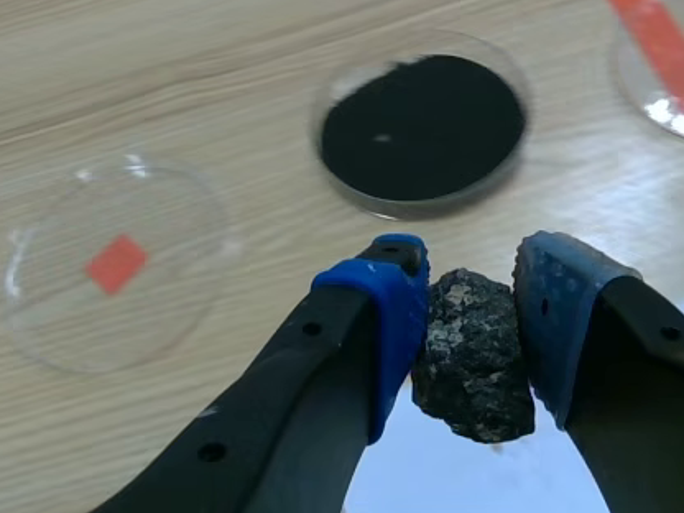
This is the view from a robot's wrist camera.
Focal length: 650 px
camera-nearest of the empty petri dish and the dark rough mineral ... dark rough mineral
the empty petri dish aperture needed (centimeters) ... 9.1
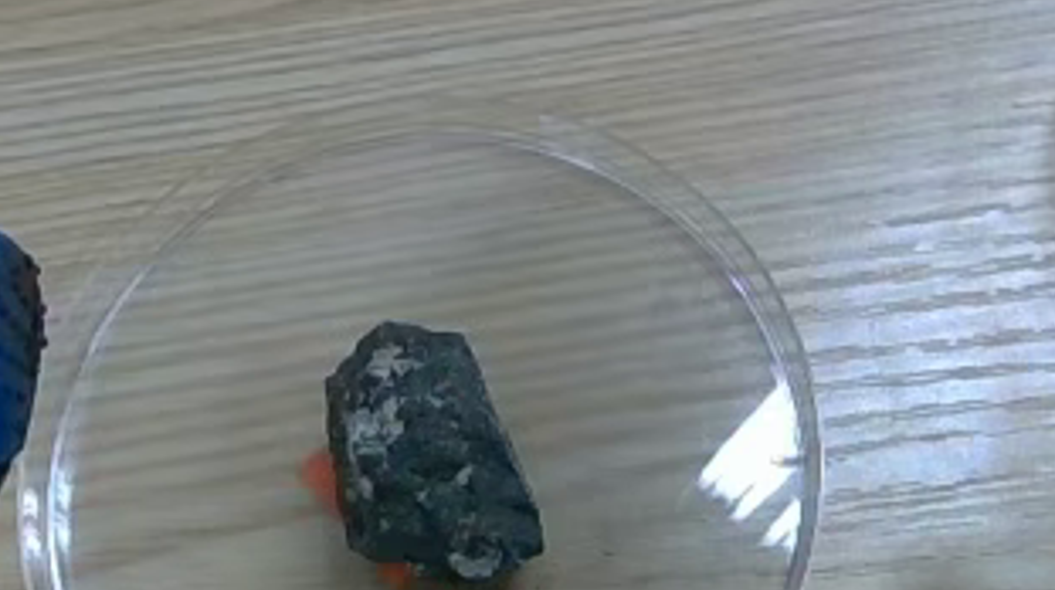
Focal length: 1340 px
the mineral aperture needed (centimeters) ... 2.0
